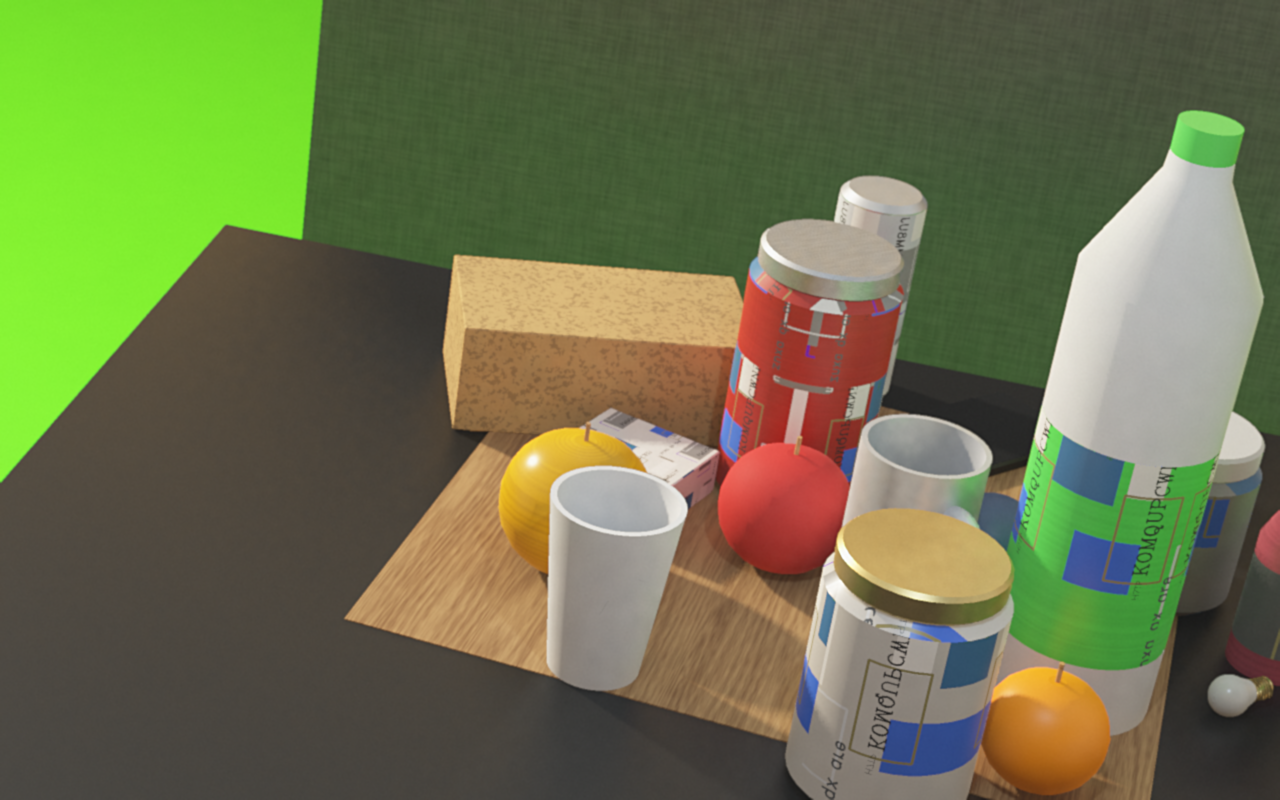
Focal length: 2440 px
need width of the bottle @ (1134, 426)
[inches]
roughly 3.4 inches
To pick up the cup @ (607, 571), how wide is it across (inches)?
roughly 2.2 inches
How long is the cup @ (607, 571) please (inches)?
roughly 4.2 inches
longest dimension the bottle @ (1134, 426)
[inches]
roughly 10.9 inches
Tell me how far it is between the jar @ (901, 659) and the bottle @ (1134, 426). [inches]
roughly 6.6 inches
